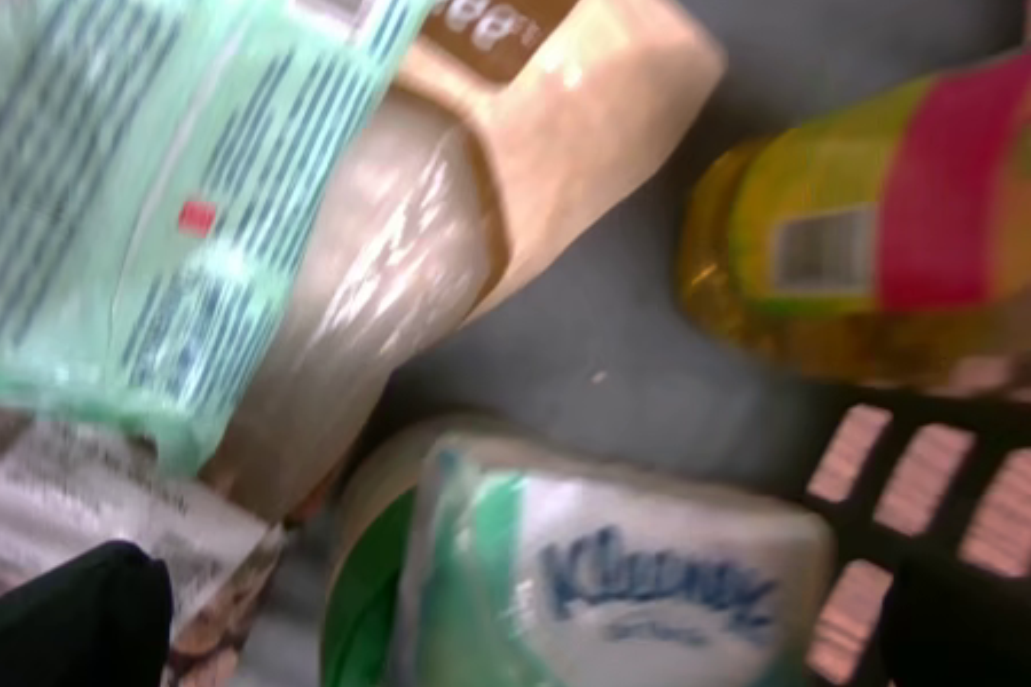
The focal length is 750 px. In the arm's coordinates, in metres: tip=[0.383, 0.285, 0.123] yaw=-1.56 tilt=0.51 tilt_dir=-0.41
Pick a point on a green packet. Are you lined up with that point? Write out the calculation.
Green packet: pixel (97, 161)
Where the gripper would land: (503, 585)
Offset right in the picture ≈ -0.059 m
Offset up in the picture ≈ 0.060 m
Picture right, in the arm's axes = (cos(yaw), sin(yaw)) = (cos(-1.56), sin(-1.56)) = (0.011, -1.000)
Picture up, in the arm's axes = (-sin(yaw), cos(yaw)) = (1.000, 0.011)
Move = offset right × picture right + offset up × picture up = -0.059 × (0.011, -1.000) + 0.060 × (1.000, 0.011) = (0.059, 0.060) m
Goal = tip + move = (0.383, 0.285) + (0.059, 0.060) = (0.442, 0.345) m
Distance to move = √(0.059² + 0.060²) = 0.084 m
Lined up (within 0.02 m)? 0.084 ≥ 0.02, so no
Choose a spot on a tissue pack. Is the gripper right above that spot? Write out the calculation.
Tissue pack: pixel (603, 582)
Where the gripper would land: (503, 585)
Offset right in the picture ≈ 0.008 m
Offset up in the picture ≈ 0.005 m
Picture right, in the arm's axes = (cos(yaw), sin(yaw)) = (cos(-1.56), sin(-1.56)) = (0.011, -1.000)
Picture up, in the arm's axes = (-sin(yaw), cos(yaw)) = (1.000, 0.011)
Move = offset right × picture right + offset up × picture up = 0.008 × (0.011, -1.000) + 0.005 × (1.000, 0.011) = (0.005, -0.008) m
Goal = tip + move = (0.383, 0.285) + (0.005, -0.008) = (0.388, 0.277) m
Distance to move = √(0.005² + (-0.008)²) = 0.009 m
Lined up (within 0.02 m)? 0.009 < 0.02, so yes
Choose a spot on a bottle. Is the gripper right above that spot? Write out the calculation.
Bottle: pixel (967, 182)
Where the gripper would land: (503, 585)
Offset right in the picture ≈ 0.074 m
Offset up in the picture ≈ 0.055 m
Picture right, in the arm's axes = (cos(yaw), sin(yaw)) = (cos(-1.56), sin(-1.56)) = (0.011, -1.000)
Picture up, in the arm's axes = (-sin(yaw), cos(yaw)) = (1.000, 0.011)
Move = offset right × picture right + offset up × picture up = 0.074 × (0.011, -1.000) + 0.055 × (1.000, 0.011) = (0.056, -0.073) m
Goal = tip + move = (0.383, 0.285) + (0.056, -0.073) = (0.439, 0.212) m
Distance to move = √(0.056² + (-0.073)²) = 0.092 m
Lined up (within 0.02 m)? 0.092 ≥ 0.02, so no
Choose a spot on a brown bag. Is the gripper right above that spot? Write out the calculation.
Brown bag: pixel (564, 79)
Where the gripper would land: (503, 585)
Offset right in the picture ≈ 0.031 m
Offset up in the picture ≈ 0.092 m
Picture right, in the arm's axes = (cos(yaw), sin(yaw)) = (cos(-1.56), sin(-1.56)) = (0.011, -1.000)
Picture up, in the arm's axes = (-sin(yaw), cos(yaw)) = (1.000, 0.011)
Move = offset right × picture right + offset up × picture up = 0.031 × (0.011, -1.000) + 0.092 × (1.000, 0.011) = (0.092, -0.030) m
Goal = tip + move = (0.383, 0.285) + (0.092, -0.030) = (0.475, 0.255) m
Distance to move = √(0.092² + (-0.030)²) = 0.097 m
Lined up (within 0.02 m)? 0.097 ≥ 0.02, so no
